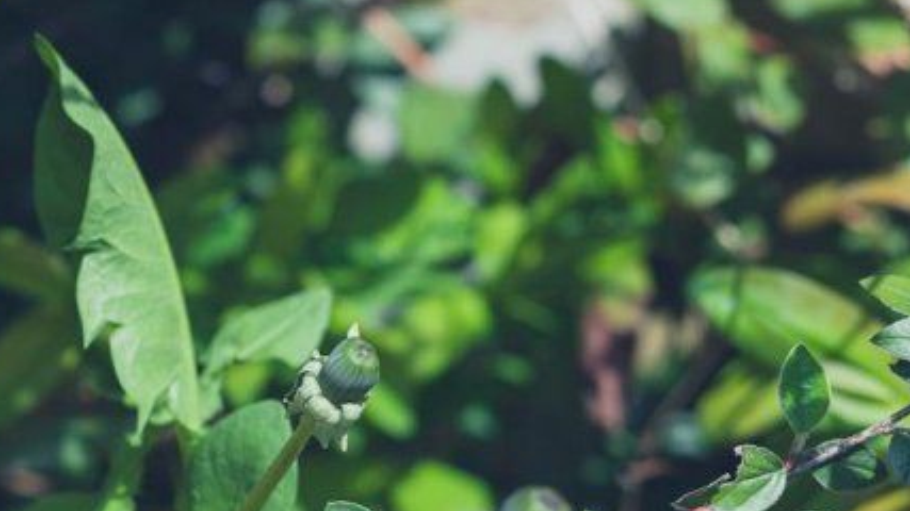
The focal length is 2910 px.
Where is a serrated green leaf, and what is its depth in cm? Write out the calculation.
Location: (116, 252)
Edges: (39, 39), (188, 431)
Size in pixels = sqrt((188 - 39)^2 + (431 - 39)^2) = 419 px
Actual size ≈ 9.5 cm
Depth = focal length * actual size / size in pixels = 2910 * 9.5 / 419 = 66.0 cm
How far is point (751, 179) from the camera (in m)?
0.885
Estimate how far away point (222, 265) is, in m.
0.869
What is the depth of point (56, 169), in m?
0.659
